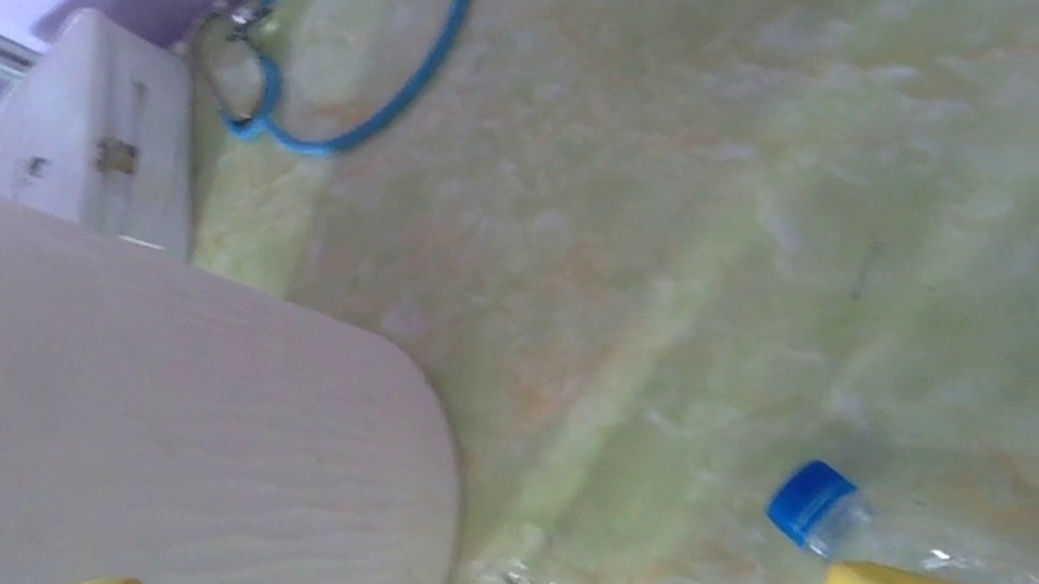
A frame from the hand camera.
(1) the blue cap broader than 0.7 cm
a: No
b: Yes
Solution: b
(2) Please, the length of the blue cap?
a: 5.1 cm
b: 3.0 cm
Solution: b
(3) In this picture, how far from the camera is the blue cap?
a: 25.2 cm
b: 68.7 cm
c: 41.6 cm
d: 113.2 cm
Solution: a
